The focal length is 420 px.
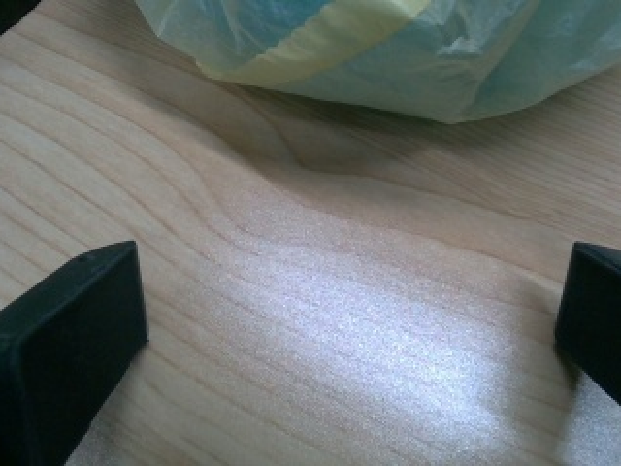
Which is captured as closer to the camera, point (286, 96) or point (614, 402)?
point (614, 402)

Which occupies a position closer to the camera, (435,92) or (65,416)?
(65,416)

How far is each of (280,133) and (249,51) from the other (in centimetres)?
2.7

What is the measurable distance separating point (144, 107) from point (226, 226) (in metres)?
0.05

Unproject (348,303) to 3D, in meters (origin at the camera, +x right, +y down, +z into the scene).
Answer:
(0.009, 0.017, 0.100)

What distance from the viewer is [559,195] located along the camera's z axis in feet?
0.37

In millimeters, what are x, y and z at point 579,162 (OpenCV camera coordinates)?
(75, -20, 117)

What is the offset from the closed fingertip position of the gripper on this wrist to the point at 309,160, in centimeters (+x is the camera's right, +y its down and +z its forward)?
(-0.9, -2.7, 0.5)

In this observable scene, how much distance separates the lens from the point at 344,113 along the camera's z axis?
0.410 ft

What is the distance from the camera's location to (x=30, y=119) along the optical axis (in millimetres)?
125

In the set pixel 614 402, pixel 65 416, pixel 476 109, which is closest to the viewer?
pixel 65 416

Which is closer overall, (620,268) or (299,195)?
(620,268)

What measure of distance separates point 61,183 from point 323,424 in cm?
9.3

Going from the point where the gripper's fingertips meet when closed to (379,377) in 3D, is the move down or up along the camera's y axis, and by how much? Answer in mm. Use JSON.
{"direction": "down", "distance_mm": 25}

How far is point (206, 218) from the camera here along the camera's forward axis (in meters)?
0.11

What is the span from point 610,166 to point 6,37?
0.631 ft

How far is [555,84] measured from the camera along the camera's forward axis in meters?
0.11

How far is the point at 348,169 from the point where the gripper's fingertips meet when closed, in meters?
0.02

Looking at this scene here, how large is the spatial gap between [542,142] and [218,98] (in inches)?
3.78

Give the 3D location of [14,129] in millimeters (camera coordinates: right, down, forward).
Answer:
(-87, -30, 123)

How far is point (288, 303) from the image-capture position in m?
0.10

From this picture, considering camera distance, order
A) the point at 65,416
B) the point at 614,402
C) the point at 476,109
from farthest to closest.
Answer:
the point at 476,109
the point at 614,402
the point at 65,416

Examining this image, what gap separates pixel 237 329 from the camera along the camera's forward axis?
9.7cm

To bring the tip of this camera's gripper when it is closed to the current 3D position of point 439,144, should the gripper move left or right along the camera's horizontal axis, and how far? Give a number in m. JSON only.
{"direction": "right", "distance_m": 0.028}

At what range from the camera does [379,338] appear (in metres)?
0.10

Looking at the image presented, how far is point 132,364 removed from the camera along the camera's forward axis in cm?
9.4
